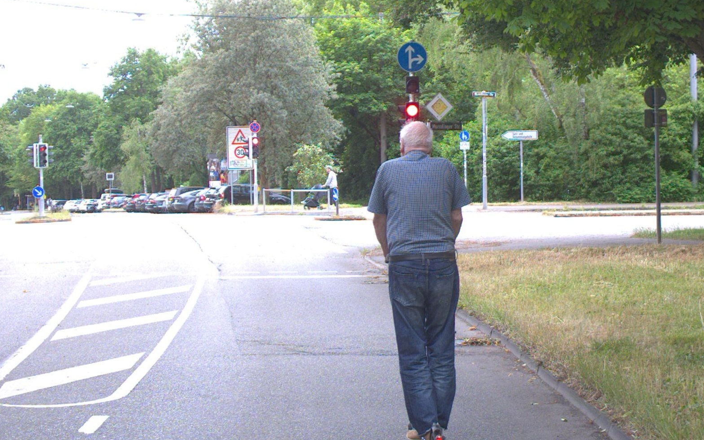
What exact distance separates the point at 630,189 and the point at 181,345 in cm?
4749

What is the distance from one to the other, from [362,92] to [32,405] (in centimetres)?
6919

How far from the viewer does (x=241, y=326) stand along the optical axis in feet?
56.6

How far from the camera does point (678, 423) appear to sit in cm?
839

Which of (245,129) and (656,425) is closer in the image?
(656,425)

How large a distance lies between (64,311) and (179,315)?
1668mm

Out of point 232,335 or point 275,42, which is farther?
point 275,42

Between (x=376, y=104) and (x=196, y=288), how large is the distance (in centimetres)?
5603

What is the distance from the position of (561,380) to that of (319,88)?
192 feet

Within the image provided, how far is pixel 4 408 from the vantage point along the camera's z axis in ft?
35.3

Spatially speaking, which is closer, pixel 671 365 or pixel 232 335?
pixel 671 365

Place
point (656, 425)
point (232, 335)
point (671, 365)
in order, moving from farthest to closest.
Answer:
point (232, 335), point (671, 365), point (656, 425)

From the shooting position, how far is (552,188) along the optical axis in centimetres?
6204

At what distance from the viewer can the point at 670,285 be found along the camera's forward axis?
16715 millimetres

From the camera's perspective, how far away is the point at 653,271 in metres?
18.8

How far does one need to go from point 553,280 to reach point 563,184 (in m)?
43.6

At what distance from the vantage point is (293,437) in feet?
31.2

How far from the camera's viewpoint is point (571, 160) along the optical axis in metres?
61.7

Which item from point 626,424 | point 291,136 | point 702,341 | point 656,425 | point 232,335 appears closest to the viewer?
point 656,425

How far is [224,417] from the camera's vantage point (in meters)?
10.4

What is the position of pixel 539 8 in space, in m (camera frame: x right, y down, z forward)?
(3.08, -3.45, 25.16)

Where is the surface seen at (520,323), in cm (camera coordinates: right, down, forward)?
(163, 100, 1487)

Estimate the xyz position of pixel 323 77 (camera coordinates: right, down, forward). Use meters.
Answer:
(-1.31, -6.50, 70.37)
